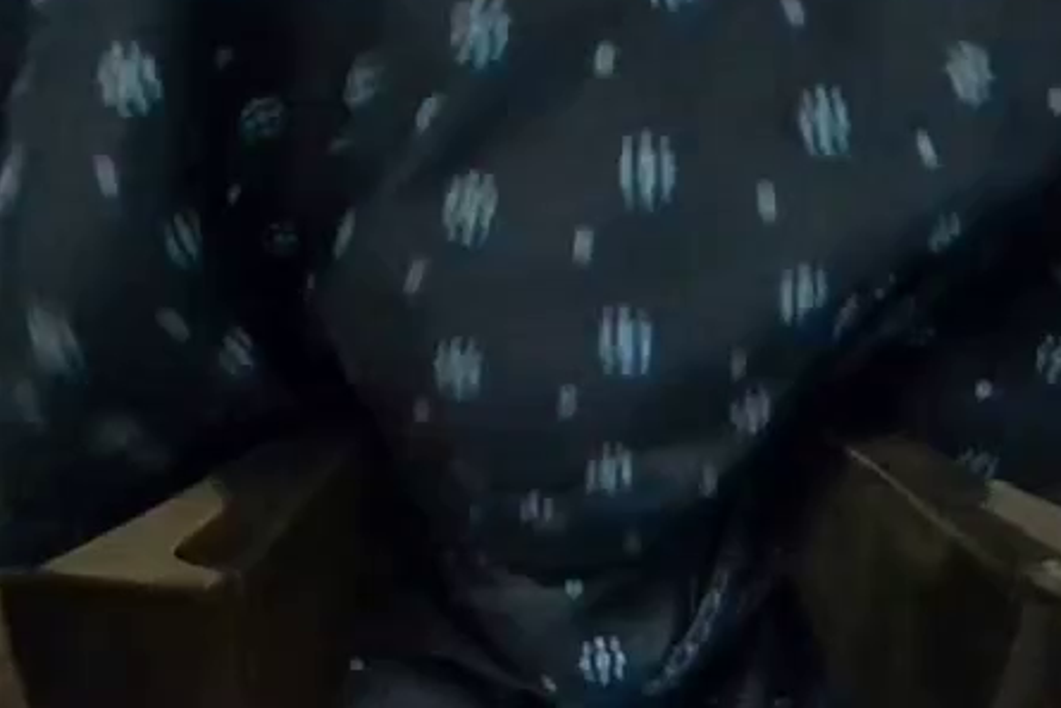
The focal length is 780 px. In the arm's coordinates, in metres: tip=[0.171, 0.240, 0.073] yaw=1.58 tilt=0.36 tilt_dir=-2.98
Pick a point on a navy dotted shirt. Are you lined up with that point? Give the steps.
Navy dotted shirt: pixel (628, 258)
Going straight down, the gripper lands at: (584, 420)
Gap right in the image: about 0.003 m
Gap up in the image: about 0.022 m
Image right, in the arm's axes = (cos(yaw), sin(yaw)) = (cos(1.58), sin(1.58)) = (-0.009, 1.000)
Image up, in the arm's axes = (-sin(yaw), cos(yaw)) = (-1.000, -0.009)
Move = gap right * image right + gap up * image up = 0.003 * (-0.009, 1.000) + 0.022 * (-1.000, -0.009) = (-0.022, 0.003) m
New position = tip + move = (0.171, 0.240) + (-0.022, 0.003) = (0.149, 0.243) m
Distance to move = sqrt((-0.022)^2 + 0.003^2) = 0.022 m
Lined up (within 0.02 m)? 0.022 >= 0.02, so no
